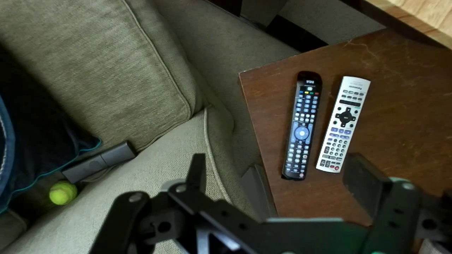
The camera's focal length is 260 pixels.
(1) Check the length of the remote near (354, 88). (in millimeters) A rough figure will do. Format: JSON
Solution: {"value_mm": 191}
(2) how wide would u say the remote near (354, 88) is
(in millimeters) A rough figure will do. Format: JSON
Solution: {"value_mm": 50}
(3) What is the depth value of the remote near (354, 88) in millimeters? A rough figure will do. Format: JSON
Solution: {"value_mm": 480}
